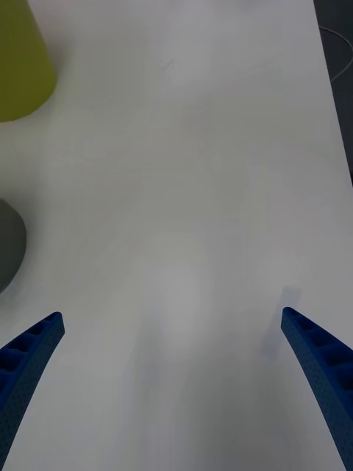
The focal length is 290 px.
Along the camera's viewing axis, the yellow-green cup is 41.5 centimeters out.
